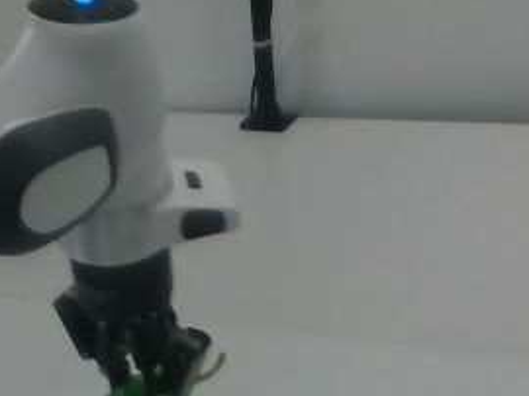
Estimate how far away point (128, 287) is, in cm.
84.3
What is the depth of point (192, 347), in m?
0.874
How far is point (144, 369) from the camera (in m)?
0.910
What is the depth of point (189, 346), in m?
0.877
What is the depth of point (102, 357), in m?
0.946
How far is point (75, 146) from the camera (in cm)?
71.0
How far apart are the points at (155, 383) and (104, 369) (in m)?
0.052
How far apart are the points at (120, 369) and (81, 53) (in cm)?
31.4
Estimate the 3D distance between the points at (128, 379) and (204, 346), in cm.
11.3
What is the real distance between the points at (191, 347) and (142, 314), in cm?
4.5
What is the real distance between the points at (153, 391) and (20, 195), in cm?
27.2
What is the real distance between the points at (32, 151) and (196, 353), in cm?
24.1
